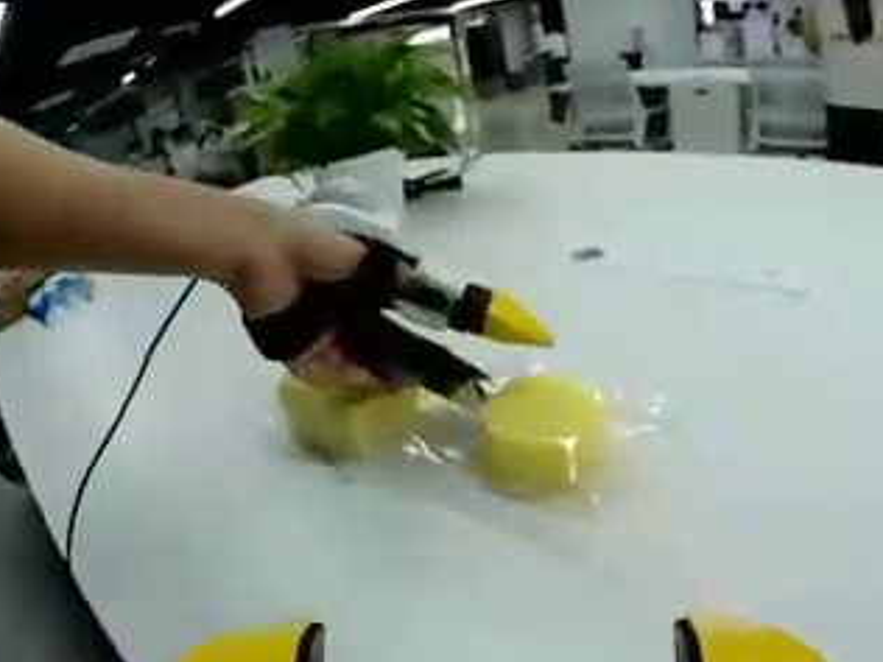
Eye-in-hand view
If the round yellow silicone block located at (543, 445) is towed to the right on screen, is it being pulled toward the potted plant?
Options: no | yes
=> no
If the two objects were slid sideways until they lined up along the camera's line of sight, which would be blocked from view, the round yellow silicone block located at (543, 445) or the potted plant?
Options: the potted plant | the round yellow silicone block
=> the potted plant
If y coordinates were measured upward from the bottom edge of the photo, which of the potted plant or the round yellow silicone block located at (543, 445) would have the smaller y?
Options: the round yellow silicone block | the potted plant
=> the round yellow silicone block
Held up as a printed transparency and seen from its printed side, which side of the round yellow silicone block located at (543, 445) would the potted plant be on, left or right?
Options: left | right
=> left
